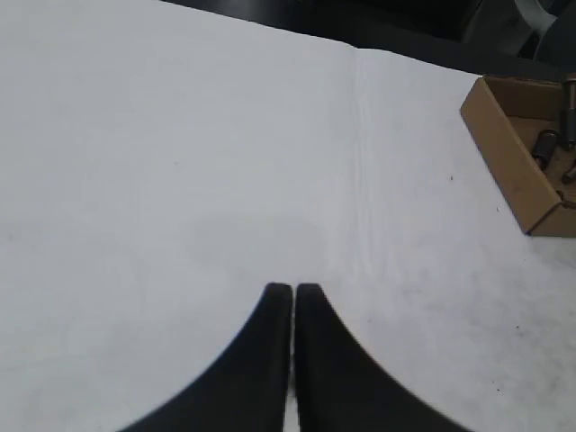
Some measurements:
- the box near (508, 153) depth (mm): 370
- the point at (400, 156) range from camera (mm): 379
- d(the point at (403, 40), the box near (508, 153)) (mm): 215
